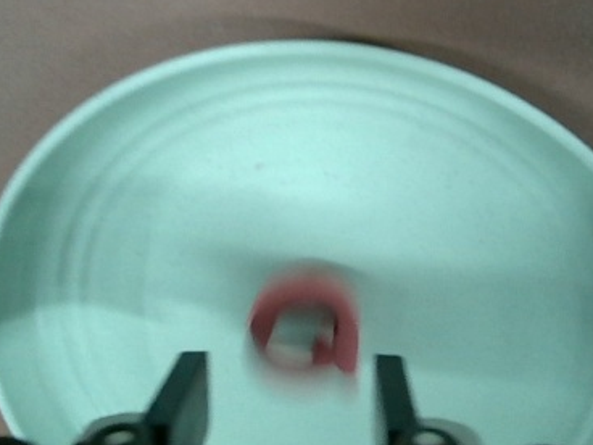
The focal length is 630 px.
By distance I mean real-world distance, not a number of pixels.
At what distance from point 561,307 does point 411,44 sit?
0.279ft

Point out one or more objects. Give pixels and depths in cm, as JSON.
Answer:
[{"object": "mint plate", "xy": [485, 149], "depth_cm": 15.5}, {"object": "red letter", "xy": [310, 324], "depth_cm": 16.8}]

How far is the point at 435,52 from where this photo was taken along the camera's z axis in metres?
0.16

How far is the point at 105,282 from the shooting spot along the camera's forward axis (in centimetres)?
19.8

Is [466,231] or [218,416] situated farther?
[218,416]

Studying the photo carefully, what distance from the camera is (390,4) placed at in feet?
0.51

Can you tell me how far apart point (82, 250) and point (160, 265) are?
0.02 meters

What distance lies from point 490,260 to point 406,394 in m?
0.05

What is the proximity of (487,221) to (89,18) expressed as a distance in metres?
0.12

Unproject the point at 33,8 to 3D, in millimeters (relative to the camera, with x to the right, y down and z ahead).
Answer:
(-73, -59, 171)

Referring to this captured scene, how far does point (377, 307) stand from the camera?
18.8 centimetres

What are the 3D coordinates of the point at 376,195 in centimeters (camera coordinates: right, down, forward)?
(2.2, -0.7, 17.2)

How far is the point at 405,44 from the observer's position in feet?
0.52

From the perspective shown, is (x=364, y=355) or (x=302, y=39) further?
(x=364, y=355)

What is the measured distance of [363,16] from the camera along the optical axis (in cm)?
15.6

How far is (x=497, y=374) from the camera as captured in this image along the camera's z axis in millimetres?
192

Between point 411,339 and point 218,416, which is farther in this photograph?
point 218,416

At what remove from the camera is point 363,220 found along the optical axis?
0.18m
